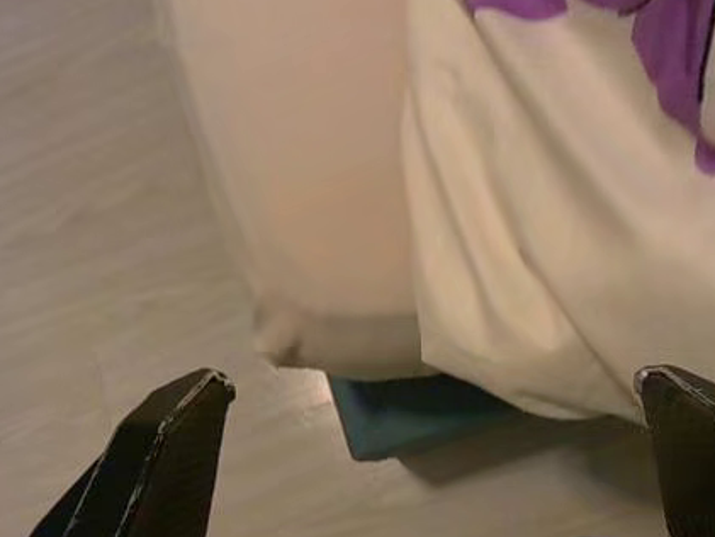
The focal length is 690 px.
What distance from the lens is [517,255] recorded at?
0.25m

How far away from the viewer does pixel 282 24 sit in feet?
1.24

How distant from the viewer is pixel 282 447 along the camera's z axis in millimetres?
746

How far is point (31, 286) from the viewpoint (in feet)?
2.93

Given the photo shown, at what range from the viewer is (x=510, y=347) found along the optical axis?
24.7cm

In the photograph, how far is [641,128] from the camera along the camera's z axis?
193mm

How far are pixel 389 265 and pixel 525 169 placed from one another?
0.388 feet

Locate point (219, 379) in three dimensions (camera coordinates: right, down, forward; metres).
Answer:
(-0.021, 0.017, 0.106)

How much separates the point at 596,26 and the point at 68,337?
80.2 centimetres

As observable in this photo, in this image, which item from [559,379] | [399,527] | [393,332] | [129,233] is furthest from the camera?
[129,233]

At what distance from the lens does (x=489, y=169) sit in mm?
262

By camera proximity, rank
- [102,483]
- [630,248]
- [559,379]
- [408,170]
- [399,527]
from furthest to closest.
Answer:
[399,527], [408,170], [559,379], [630,248], [102,483]

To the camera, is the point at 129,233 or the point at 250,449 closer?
the point at 250,449

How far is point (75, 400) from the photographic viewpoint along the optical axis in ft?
2.77

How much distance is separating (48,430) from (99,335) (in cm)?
13.1

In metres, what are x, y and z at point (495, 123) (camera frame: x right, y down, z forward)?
(0.052, -0.053, 0.255)

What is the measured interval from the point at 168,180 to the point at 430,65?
658mm

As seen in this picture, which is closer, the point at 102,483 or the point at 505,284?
the point at 102,483

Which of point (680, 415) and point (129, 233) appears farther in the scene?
point (129, 233)

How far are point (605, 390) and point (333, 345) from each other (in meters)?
0.18

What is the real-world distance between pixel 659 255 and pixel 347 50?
22.6cm

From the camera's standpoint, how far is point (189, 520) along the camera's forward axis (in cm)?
9.0

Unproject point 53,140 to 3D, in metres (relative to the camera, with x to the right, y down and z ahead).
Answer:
(-0.398, -0.167, 0.938)
